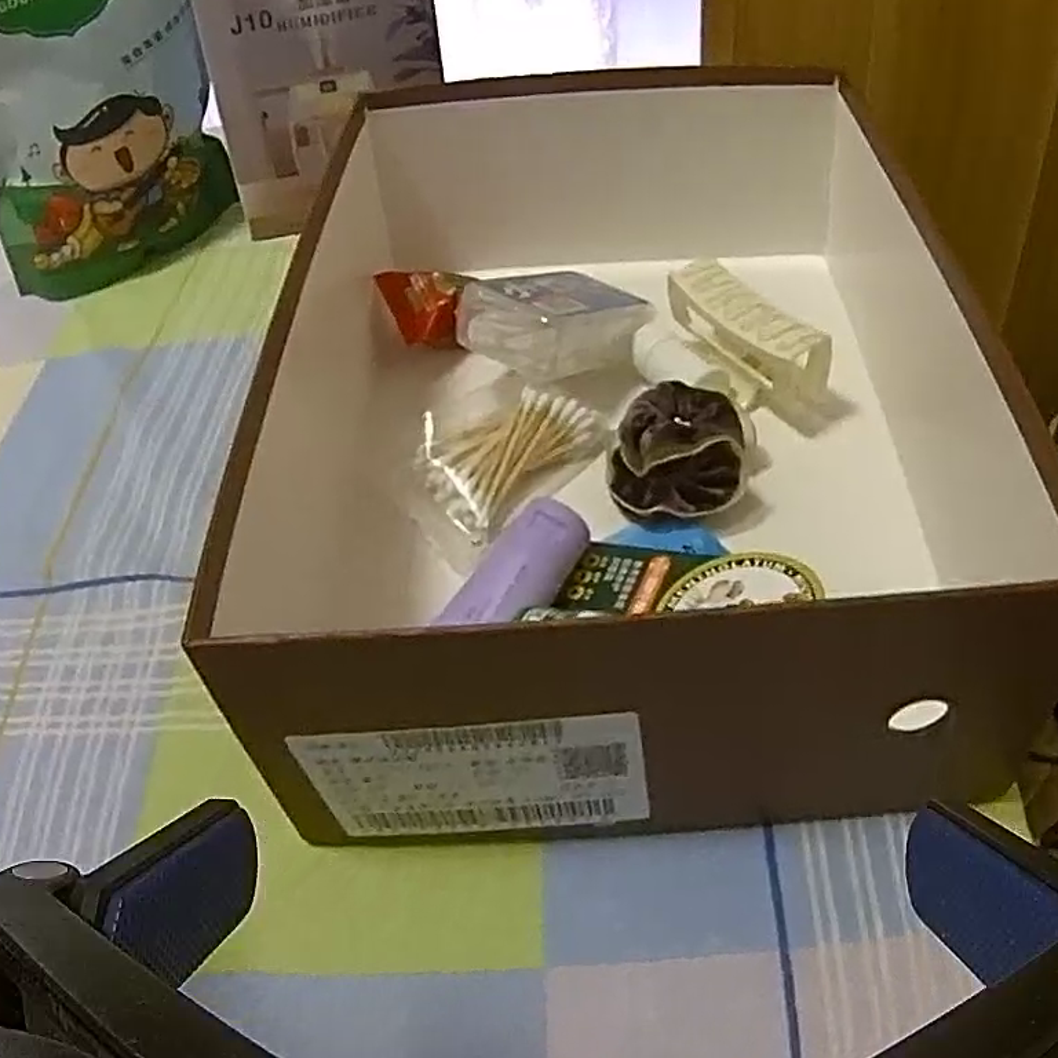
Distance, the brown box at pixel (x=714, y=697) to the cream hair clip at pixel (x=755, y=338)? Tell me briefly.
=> Close to 21 cm.
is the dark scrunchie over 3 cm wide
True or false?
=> True.
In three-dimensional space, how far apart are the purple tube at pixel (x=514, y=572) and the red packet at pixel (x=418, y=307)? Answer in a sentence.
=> The distance is about 17 cm.
